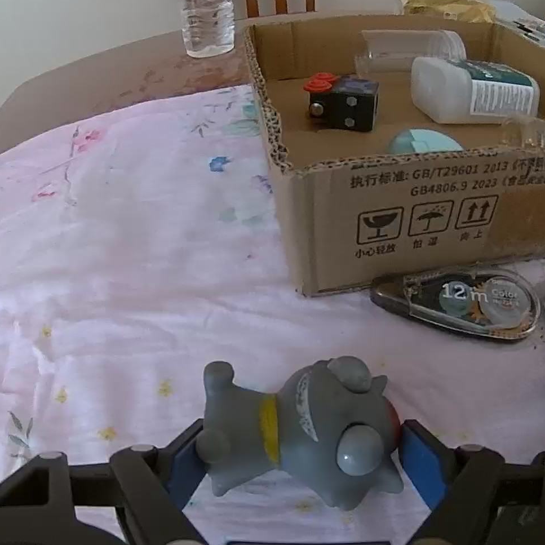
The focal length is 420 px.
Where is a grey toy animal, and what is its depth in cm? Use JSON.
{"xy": [329, 428], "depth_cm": 12.5}
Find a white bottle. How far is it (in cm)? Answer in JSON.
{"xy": [211, 41], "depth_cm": 39.5}
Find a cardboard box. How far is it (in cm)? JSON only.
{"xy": [351, 204], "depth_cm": 15.8}
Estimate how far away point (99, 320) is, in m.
0.198
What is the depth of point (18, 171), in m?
0.291
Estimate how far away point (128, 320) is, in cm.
19.8
